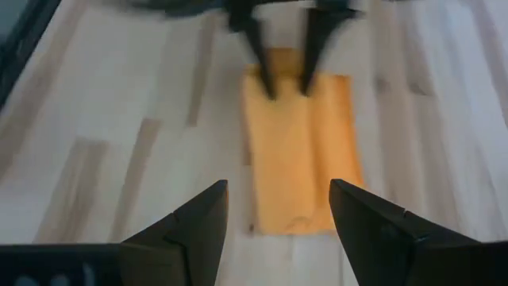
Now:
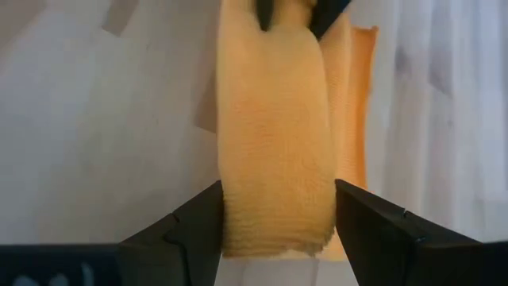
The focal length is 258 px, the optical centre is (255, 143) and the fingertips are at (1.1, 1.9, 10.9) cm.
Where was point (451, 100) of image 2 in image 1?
[434, 99]
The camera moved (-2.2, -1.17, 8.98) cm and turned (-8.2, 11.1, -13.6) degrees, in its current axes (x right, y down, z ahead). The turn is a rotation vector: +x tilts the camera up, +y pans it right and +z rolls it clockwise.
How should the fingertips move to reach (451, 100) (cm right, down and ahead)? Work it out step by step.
Match in image 1: (434, 99)
Lens distortion: small
Without the rotation = (434, 99) rotated by (8.2, -11.1, 13.6) degrees = (380, 102)
Disparity in x = 380 - 451 = -71 px
Pixels from centre = 380 - 255 = 125 px
Depth = (focal length × move right - pixels from centre × move ahead) / disparity = (258 × (-2.2) - 125 × 8.98) / (-71) = (-567.6 - 1122.5) / (-71) = -1690.1 / (-71) = 23.8 cm
Right of the camera ≈ 18.3 cm
Down from the camera ≈ -4.1 cm
From the fingertips = (right, down, depth) - fingertips = (18.3, -4.1, 23.8) - (1.1, 1.9, 10.9) = (17.2, -6.0, 12.9) cm
Would closing now pinch that exact spot? no
